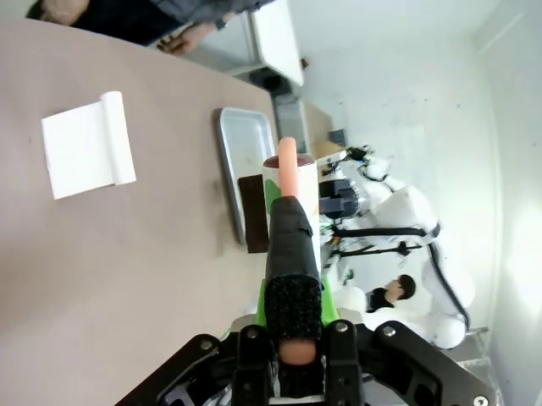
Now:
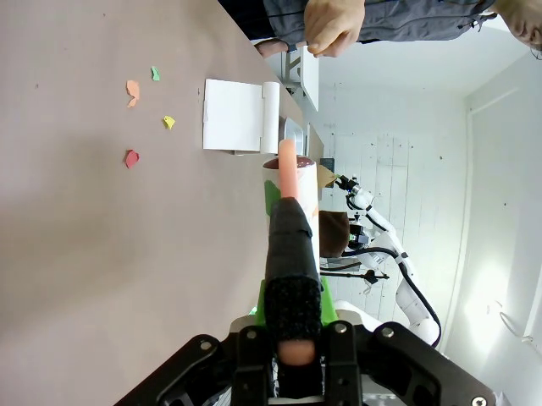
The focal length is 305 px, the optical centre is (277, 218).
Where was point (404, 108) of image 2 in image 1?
[409, 62]
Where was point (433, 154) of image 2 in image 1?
[450, 104]
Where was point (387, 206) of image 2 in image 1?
[412, 168]
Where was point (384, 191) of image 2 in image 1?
[407, 153]
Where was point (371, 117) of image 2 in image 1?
[377, 78]
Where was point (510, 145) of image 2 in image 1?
[526, 81]
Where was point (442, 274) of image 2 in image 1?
[481, 229]
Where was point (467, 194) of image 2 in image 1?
[492, 141]
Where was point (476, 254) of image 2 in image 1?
[512, 203]
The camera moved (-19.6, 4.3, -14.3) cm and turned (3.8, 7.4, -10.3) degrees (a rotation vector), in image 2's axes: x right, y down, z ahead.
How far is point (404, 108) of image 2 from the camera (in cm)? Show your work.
In image 1: (409, 62)
Lens distortion: too large to triangulate
Estimated depth ≈ 402.4 cm
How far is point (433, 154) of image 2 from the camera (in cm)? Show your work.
In image 1: (450, 104)
Lens distortion: too large to triangulate
Estimated depth ≈ 399.3 cm
